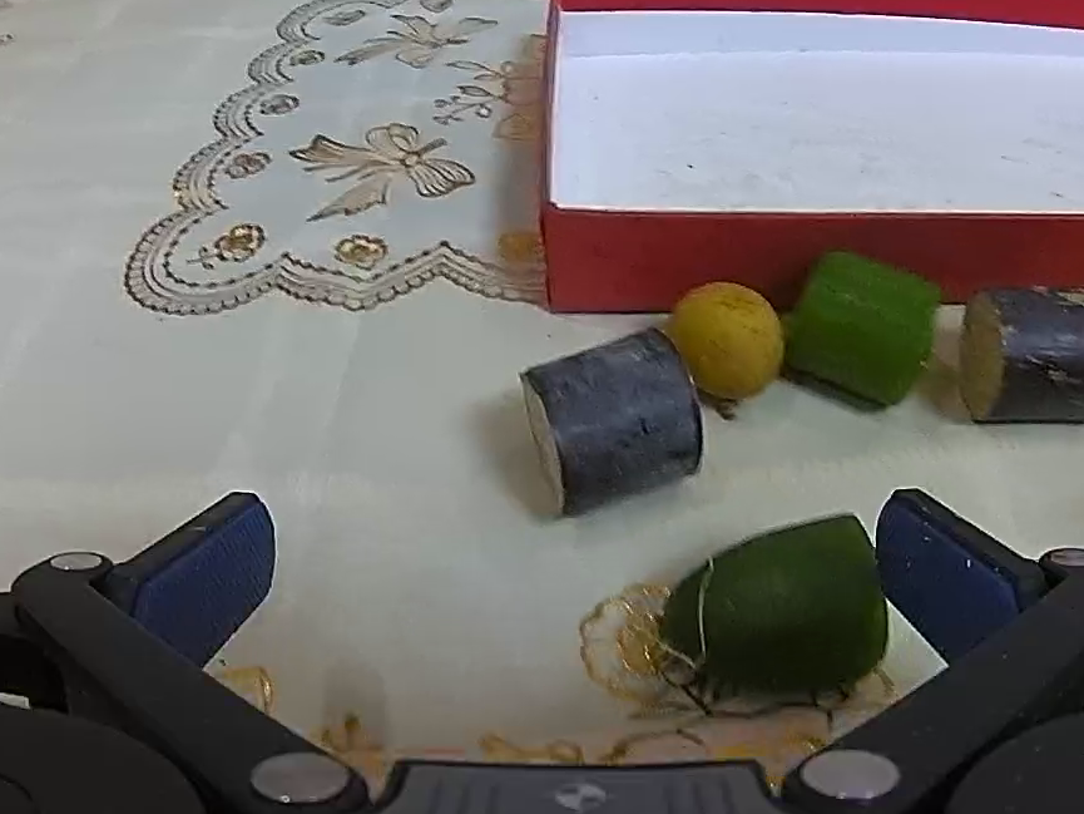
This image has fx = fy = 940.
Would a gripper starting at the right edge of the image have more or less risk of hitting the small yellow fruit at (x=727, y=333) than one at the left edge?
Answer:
More
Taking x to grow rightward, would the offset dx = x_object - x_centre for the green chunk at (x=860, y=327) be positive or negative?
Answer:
Positive
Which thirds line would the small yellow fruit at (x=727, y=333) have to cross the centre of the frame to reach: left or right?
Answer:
Left
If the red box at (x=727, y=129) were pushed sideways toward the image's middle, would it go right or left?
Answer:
Left
